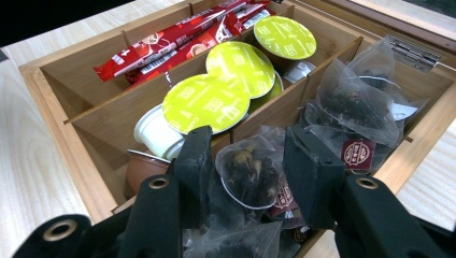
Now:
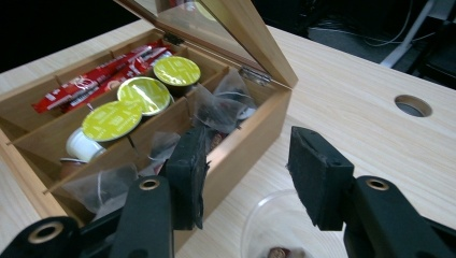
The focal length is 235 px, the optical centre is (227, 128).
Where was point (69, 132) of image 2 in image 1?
[139, 112]
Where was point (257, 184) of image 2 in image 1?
hidden
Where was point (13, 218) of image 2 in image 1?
[67, 210]
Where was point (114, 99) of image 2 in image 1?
[201, 70]
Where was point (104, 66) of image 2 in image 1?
[186, 22]
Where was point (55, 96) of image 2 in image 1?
[123, 58]
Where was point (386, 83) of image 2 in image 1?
out of view
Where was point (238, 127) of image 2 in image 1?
[406, 137]
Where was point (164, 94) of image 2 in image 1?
[267, 69]
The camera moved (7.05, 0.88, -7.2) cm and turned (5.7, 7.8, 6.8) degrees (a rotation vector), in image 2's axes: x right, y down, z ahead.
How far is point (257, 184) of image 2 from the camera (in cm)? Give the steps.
In image 1: hidden, so can't triangulate
Estimated depth ≈ 25.7 cm
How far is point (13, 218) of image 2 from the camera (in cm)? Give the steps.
In image 1: (67, 210)
Lens distortion: small
Without the rotation = (67, 210) rotated by (-5.7, -7.8, -6.8) degrees = (20, 272)
Parallax in y = 272 - 218 = 54 px
Pixels from centre = 272 - 128 = 144 px
Depth = (focal length · move down - pixels from centre · move ahead) / parallax = (235 · 0.88 - 144 · (-7.2)) / 54 = (206.8 - (-1036.8)) / 54 = 1243.6 / 54 = 23.0 cm
